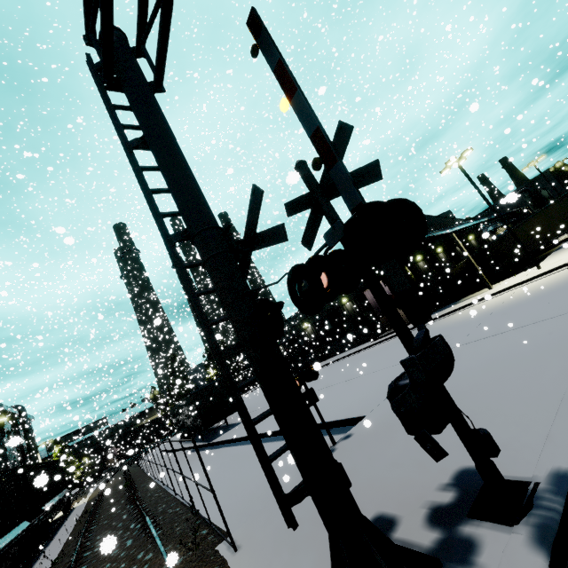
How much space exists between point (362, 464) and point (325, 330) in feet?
107

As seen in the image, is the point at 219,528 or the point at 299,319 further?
the point at 299,319

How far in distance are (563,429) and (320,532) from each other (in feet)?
12.5

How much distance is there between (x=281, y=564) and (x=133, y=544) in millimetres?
6756

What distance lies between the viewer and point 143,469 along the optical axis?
24969 millimetres

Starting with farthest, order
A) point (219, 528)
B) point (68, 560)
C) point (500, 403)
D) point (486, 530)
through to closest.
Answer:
point (68, 560) → point (219, 528) → point (500, 403) → point (486, 530)

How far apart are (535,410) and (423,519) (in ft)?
8.92

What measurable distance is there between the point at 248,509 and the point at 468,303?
813 inches

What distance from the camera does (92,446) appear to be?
59938mm

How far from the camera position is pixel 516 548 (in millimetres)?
2711

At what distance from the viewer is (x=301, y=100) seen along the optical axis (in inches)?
161

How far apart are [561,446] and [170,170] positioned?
6379 millimetres

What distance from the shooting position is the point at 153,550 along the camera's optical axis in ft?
22.9

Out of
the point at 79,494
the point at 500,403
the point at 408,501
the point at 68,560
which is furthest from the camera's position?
the point at 79,494

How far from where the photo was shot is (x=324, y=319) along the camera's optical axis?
3781cm

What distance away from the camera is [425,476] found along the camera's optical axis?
14.7 feet

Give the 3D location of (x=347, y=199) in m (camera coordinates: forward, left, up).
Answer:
(3.89, -0.87, 1.16)

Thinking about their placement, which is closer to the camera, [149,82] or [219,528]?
[149,82]

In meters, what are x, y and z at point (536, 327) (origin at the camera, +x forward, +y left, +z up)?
(8.54, -7.59, -1.29)

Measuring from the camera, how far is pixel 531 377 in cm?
579

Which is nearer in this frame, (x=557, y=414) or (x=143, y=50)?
(x=557, y=414)

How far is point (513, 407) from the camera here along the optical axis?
5.05 m

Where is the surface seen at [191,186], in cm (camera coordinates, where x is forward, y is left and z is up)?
(410, 134, 140)
